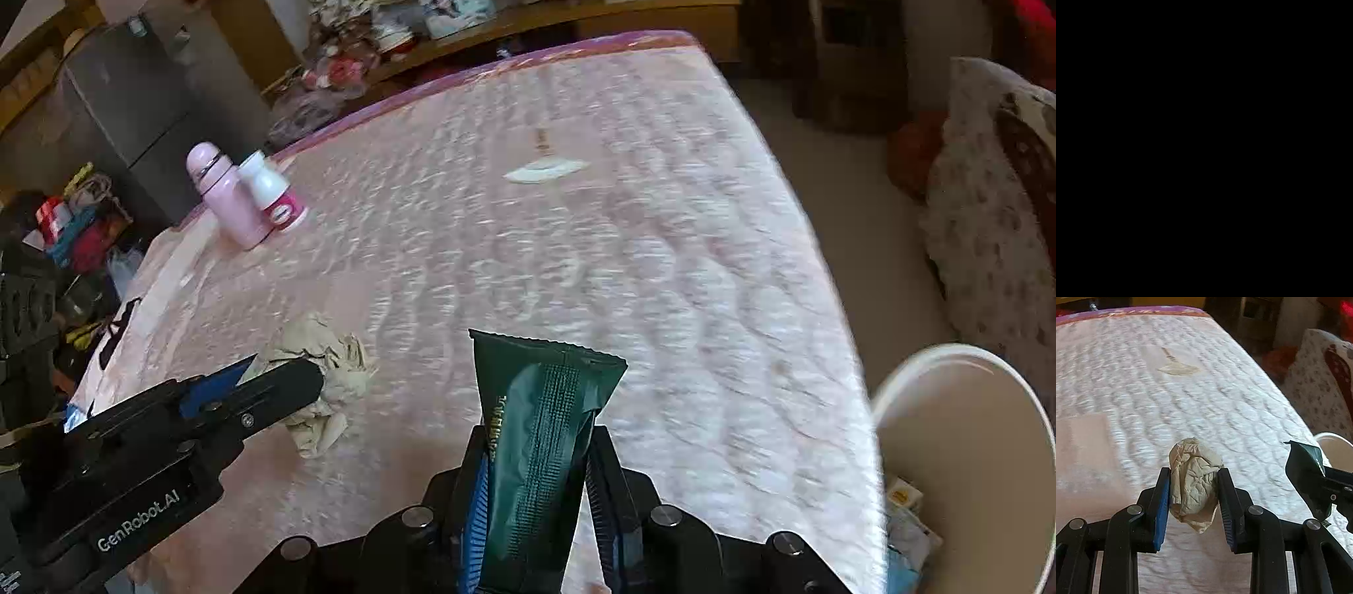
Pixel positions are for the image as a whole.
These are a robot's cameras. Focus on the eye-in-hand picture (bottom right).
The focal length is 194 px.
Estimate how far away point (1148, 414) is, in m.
0.25
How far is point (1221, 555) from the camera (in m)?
0.15
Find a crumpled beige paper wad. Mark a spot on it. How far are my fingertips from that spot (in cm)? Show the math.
Where the fingertips would meet: pixel (1193, 478), depth ≈ 13.1 cm
Crumpled beige paper wad: pixel (1193, 474), depth ≈ 10.7 cm
Ahead = object depth - fingertip depth = 10.7 - 13.1 = -2.4 cm
Right of the fingertips ≈ 0.0 cm
Down from the fingertips ≈ -0.9 cm
Distance = √(ahead² + right² + down²) = √((-2.4)² + 0.0² + (-0.9)²) = 2.6 cm
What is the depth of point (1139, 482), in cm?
18.6
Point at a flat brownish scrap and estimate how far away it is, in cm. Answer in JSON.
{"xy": [1177, 368], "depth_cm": 32.8}
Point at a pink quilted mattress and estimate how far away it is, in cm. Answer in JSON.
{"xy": [1102, 398], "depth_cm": 25.3}
